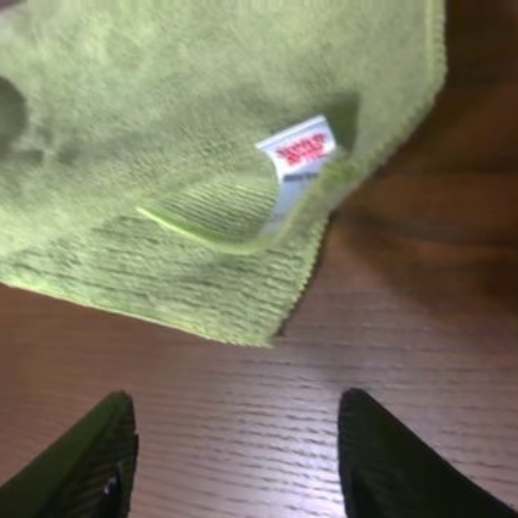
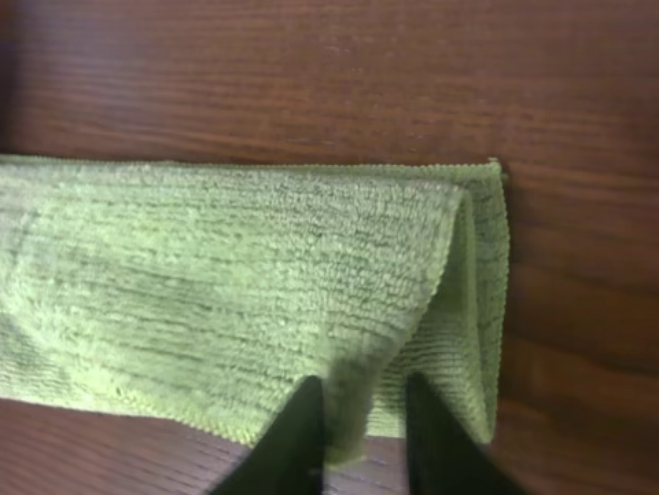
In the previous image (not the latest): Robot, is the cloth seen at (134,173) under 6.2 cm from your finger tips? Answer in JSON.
{"value": false}
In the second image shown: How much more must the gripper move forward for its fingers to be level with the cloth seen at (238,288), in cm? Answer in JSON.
{"value_cm": 6.5}
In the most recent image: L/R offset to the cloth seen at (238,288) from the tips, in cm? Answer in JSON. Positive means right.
{"right_cm": -4.2}
